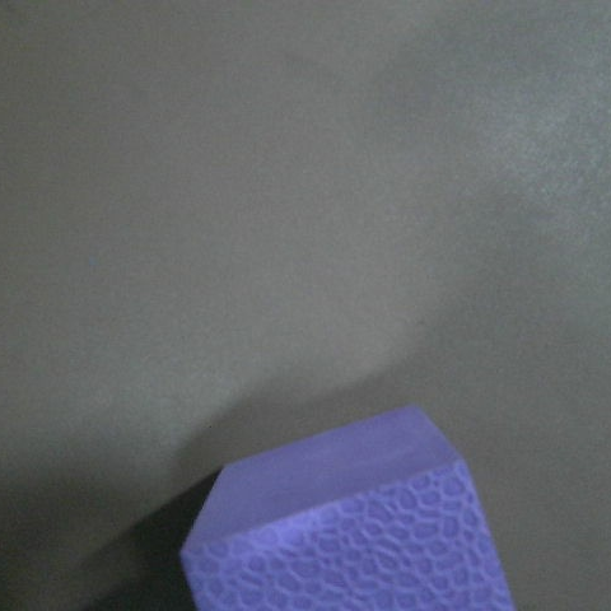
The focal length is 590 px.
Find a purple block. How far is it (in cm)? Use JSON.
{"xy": [357, 516], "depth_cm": 11.7}
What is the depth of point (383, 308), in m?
0.175
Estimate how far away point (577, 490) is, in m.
0.175
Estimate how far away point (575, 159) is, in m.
0.174
